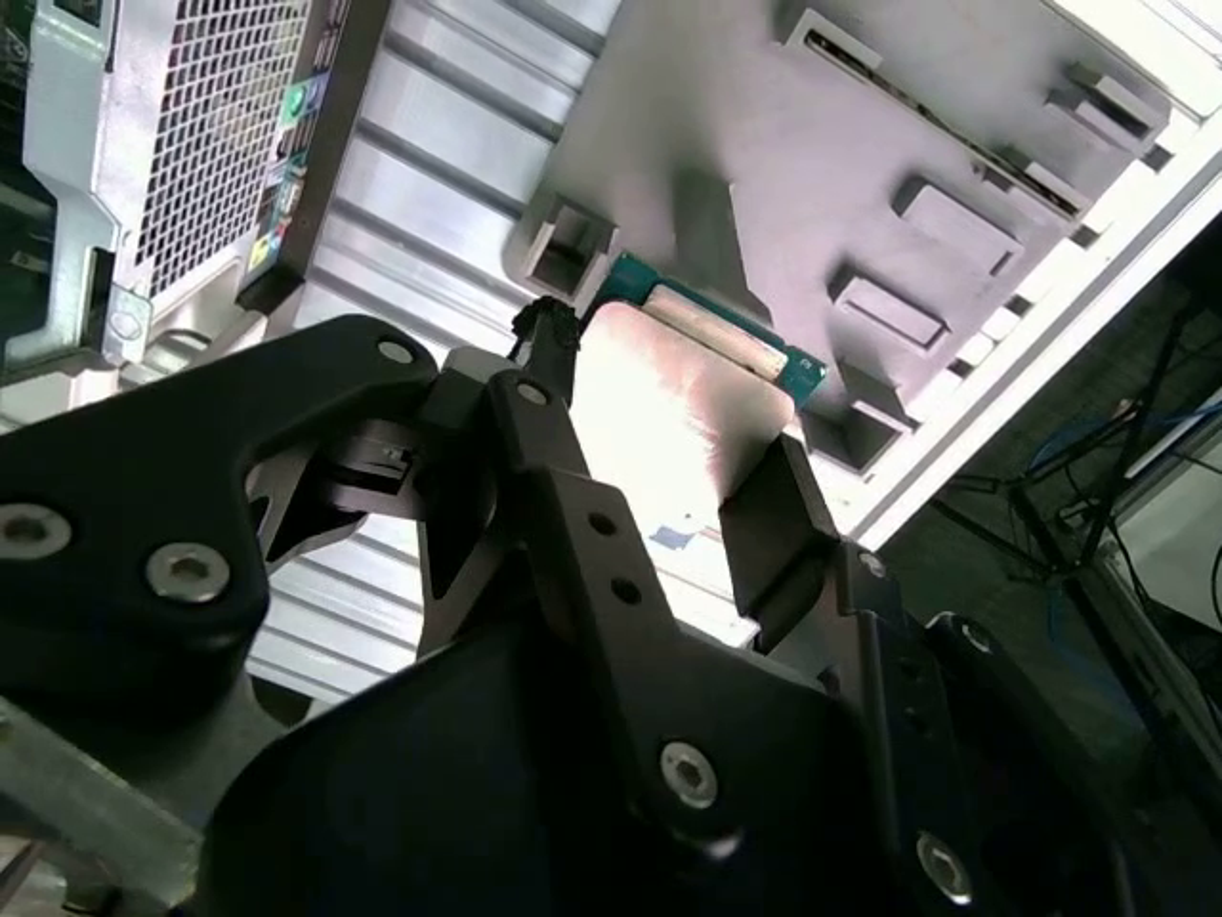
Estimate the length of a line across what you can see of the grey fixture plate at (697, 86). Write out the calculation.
Physical size ≈ 21.5 cm
Edge pixels: (602, 57), (1035, 263)
Apparent size = √((1035 − 602)² + (263 − 57)²) = 480 px
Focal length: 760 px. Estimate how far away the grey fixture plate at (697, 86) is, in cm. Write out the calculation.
Distance from the camera = focal length × physical size / apparent size = 760 × 21.5 / 480 = 34.0 cm
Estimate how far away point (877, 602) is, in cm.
11.2
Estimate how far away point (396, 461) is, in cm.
10.8
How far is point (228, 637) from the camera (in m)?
0.063
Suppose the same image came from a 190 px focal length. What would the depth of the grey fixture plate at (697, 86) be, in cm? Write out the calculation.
Distance from the camera = focal length × physical size / apparent size = 190 × 21.5 / 480 = 8.5 cm
